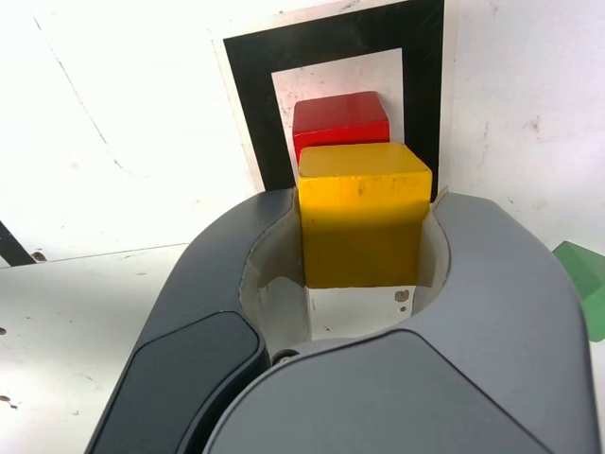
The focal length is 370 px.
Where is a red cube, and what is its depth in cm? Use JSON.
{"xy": [345, 118], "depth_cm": 15.3}
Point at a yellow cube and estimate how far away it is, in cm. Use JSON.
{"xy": [364, 194], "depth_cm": 10.7}
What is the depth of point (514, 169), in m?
0.204
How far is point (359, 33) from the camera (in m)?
0.164
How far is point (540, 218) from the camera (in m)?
0.223
